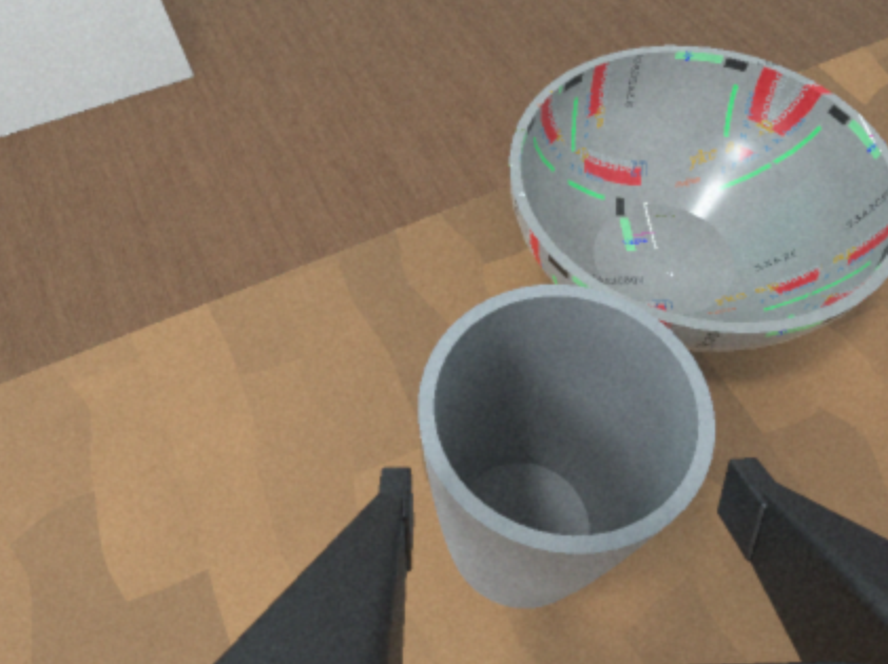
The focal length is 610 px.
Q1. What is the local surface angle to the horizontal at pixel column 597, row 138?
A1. 52 degrees

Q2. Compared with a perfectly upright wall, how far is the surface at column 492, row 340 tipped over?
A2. 0 degrees

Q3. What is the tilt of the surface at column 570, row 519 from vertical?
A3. 90 degrees

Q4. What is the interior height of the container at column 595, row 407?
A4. 126 millimeters

